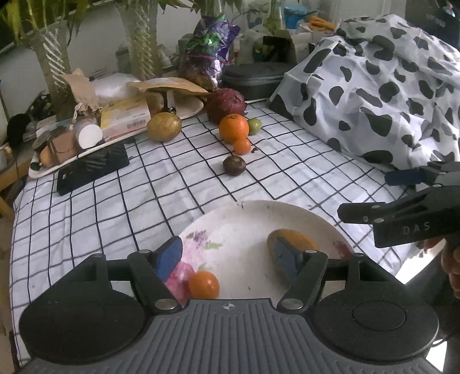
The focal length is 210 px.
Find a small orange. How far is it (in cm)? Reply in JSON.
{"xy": [233, 127], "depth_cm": 34.0}
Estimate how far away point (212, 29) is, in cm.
39.3
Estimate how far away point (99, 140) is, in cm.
35.5
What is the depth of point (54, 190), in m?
0.289
